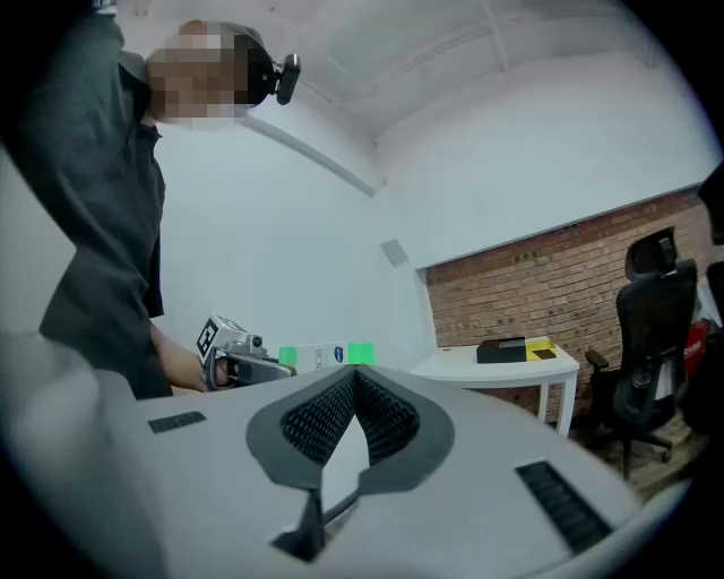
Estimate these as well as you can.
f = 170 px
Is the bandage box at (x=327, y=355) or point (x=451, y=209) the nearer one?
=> the bandage box at (x=327, y=355)
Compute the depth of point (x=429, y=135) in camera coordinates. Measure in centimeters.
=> 128.3 centimeters
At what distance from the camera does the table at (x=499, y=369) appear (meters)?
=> 0.616 meters
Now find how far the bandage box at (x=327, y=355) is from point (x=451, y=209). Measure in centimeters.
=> 139.0 centimeters
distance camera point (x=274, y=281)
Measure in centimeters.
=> 65.3 centimeters
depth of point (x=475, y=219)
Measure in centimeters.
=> 104.7 centimeters
